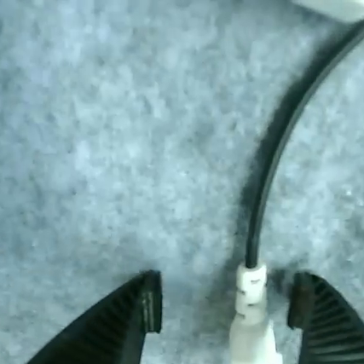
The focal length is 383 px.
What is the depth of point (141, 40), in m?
0.093
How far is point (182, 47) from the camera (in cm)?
9.2
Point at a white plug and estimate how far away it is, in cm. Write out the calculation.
Pixel: (252, 362)
Edge pixels: (229, 334), (275, 340)
Apparent size = √((275 - 229)² + (340 - 334)²) = 46 px
True size ≈ 1.4 cm
Distance from the camera = focal length × true size / apparent size = 383 × 1.4 / 46 = 11.7 cm
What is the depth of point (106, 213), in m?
0.116
